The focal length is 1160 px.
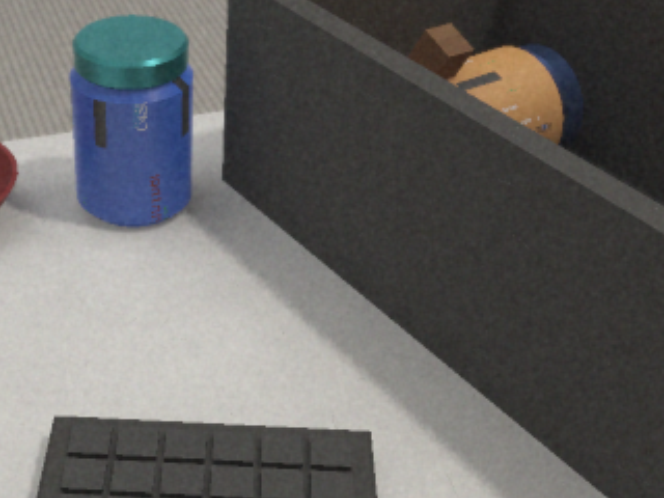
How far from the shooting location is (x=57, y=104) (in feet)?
7.836

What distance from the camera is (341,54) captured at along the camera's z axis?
0.528 meters

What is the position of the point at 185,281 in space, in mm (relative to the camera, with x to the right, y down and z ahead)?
(-72, 16, 570)

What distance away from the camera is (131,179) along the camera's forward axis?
1.905ft

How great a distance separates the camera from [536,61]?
2.082ft

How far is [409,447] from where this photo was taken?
0.489 m

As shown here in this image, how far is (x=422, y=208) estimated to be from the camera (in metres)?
0.515

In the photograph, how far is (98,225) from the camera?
0.603 m

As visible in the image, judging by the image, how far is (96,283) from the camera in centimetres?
56.2

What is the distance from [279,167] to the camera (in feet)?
1.960
